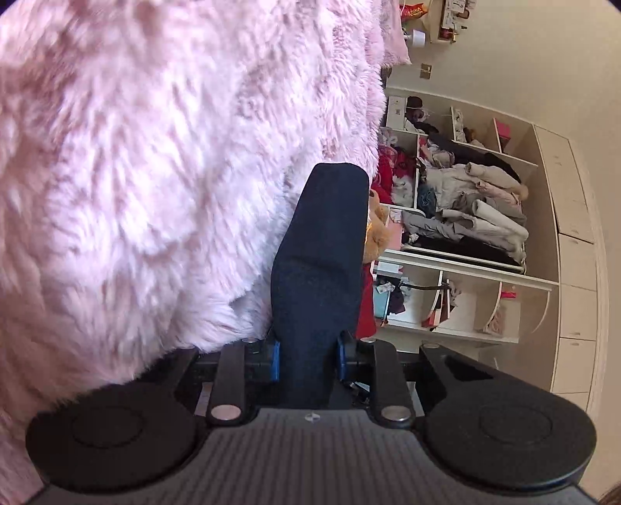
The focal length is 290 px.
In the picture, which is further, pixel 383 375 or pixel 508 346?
pixel 508 346

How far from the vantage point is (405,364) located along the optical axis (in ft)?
0.292

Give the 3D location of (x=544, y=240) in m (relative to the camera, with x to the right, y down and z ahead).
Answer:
(1.868, -0.164, 1.782)

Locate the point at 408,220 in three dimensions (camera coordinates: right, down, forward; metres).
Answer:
(0.670, -0.282, 1.939)

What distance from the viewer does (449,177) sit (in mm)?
1963

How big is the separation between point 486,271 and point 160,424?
2.044 meters

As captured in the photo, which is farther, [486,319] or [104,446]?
[486,319]

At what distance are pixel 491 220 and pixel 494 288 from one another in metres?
0.494

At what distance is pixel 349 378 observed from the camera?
101mm

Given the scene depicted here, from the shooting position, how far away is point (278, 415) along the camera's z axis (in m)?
0.061

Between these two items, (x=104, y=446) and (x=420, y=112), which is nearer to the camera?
(x=104, y=446)

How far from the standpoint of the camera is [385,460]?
0.150 feet

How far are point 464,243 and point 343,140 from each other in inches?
75.52

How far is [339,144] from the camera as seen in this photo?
199 millimetres

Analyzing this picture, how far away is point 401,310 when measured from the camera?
2.150 meters

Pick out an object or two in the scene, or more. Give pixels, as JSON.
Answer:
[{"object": "pink fleece blanket", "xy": [155, 175]}]

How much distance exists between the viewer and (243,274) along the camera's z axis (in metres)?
0.112

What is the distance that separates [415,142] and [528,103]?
127.9cm
